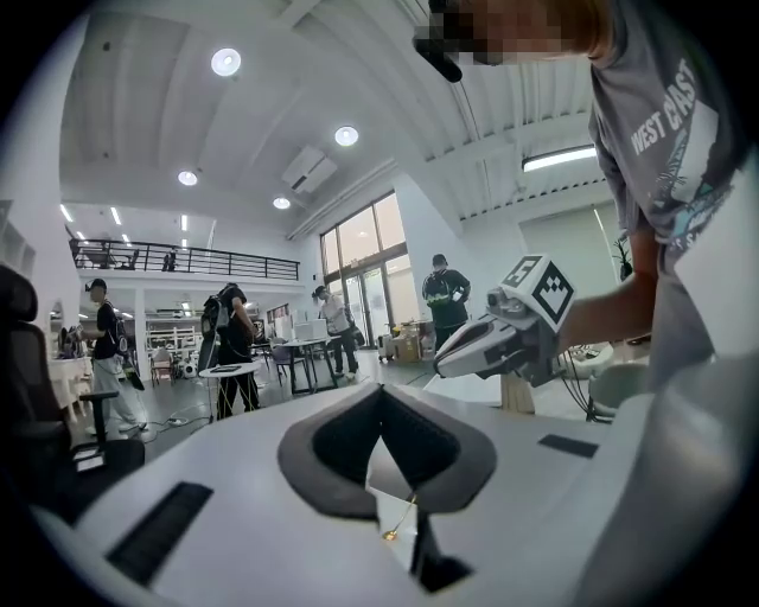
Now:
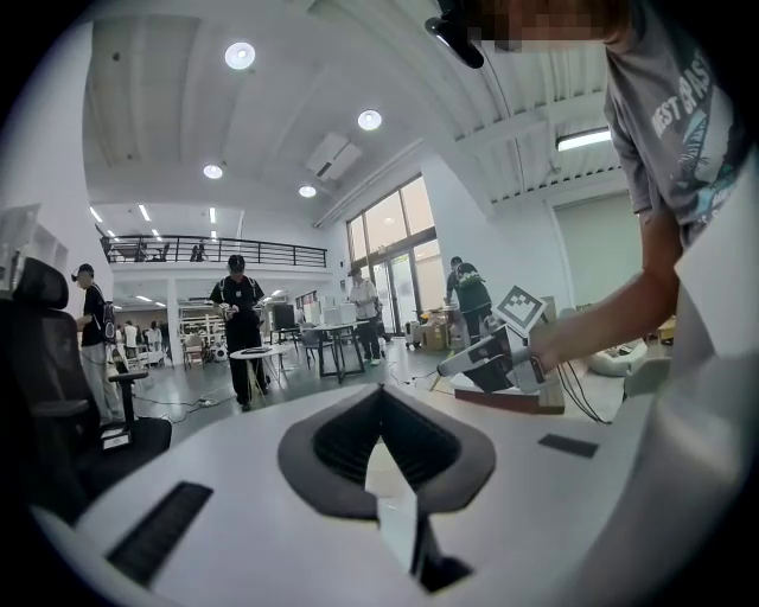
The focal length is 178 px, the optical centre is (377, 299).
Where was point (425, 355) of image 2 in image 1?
[397, 367]
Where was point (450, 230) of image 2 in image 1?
[420, 245]
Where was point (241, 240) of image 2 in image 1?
[212, 250]
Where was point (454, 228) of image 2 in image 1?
[425, 242]
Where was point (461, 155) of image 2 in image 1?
[431, 176]
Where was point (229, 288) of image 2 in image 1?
moved
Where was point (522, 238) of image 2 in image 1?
[489, 253]
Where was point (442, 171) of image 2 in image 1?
[414, 189]
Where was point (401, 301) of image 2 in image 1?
[373, 315]
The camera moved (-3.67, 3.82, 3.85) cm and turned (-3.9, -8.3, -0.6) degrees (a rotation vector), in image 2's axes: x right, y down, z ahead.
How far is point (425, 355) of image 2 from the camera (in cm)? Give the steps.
In image 1: (397, 367)
Lens distortion: small
Corrected for the turn = (397, 367) rotated by (3.9, 8.3, 0.6) degrees = (422, 355)
Disparity in x = 422 − 425 = -3 px, too small to triangulate
Estimated depth ≈ 298.4 cm
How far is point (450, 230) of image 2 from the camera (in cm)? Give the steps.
In image 1: (420, 245)
Lens distortion: small
Corrected for the turn = (420, 245) rotated by (3.9, 8.3, 0.6) degrees = (451, 229)
Disparity in x = 451 − 450 = 1 px, too small to triangulate
Estimated depth ≈ 352.8 cm
